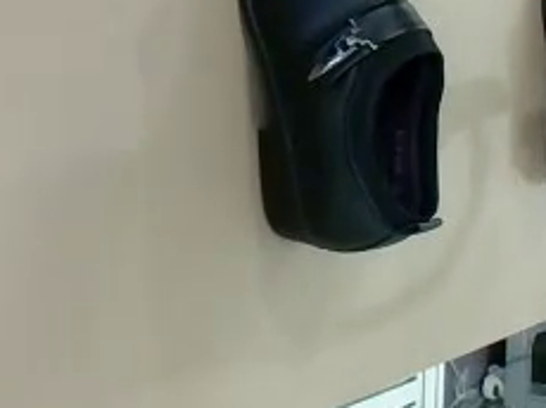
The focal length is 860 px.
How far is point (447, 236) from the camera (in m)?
0.705
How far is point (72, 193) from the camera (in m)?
0.427
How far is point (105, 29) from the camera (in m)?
0.428
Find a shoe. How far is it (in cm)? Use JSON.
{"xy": [343, 51], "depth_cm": 46.9}
